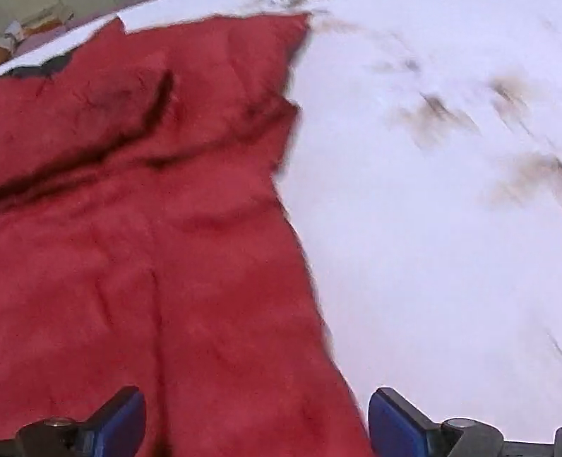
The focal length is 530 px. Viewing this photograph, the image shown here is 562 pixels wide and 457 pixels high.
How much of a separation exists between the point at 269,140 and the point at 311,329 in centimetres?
14.4

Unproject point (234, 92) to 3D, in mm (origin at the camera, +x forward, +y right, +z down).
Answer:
(363, -32, -96)

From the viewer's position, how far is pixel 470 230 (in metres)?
0.23

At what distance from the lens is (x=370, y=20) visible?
0.43 metres

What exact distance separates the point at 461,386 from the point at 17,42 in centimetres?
223.5

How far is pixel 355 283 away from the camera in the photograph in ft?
0.75

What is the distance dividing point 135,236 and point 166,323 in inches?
3.52

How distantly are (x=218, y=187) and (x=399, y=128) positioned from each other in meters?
0.11

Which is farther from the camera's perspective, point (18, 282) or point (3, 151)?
point (3, 151)

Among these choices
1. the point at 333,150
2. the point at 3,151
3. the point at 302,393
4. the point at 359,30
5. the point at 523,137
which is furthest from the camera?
the point at 359,30

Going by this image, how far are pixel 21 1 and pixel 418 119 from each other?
2699 mm

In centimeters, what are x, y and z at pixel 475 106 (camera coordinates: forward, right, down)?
(29.7, 11.7, -7.5)

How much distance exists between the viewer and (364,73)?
1.186 ft

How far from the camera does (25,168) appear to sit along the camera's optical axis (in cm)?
33.2

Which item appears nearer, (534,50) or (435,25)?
(534,50)

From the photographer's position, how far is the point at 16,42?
6.237ft

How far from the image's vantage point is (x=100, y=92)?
0.39m

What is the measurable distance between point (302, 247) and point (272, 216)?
0.03 m

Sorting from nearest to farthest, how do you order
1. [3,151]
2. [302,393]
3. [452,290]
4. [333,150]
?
[302,393] → [452,290] → [333,150] → [3,151]

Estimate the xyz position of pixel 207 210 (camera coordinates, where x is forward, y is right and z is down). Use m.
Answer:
(0.274, -0.038, -0.010)

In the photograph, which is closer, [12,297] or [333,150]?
[12,297]

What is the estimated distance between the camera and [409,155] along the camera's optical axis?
280mm

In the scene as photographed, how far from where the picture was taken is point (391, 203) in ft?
0.84
